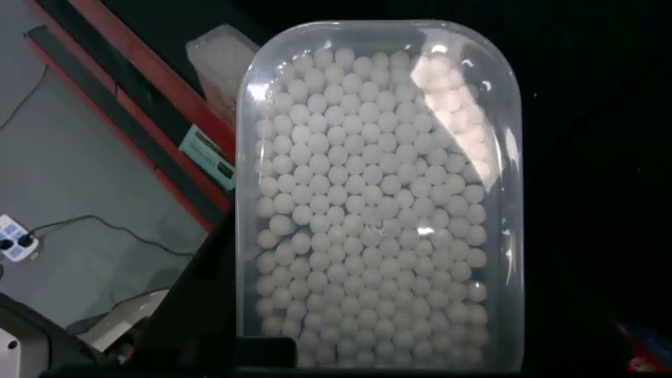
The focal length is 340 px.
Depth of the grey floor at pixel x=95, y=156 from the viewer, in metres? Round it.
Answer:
1.42 metres
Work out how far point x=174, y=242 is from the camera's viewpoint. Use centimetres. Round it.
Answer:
131 centimetres
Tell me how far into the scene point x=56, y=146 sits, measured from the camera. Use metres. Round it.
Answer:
1.43 metres
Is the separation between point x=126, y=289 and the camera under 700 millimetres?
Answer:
nope
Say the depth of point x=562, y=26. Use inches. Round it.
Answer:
14 inches
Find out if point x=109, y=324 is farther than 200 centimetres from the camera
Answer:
nope
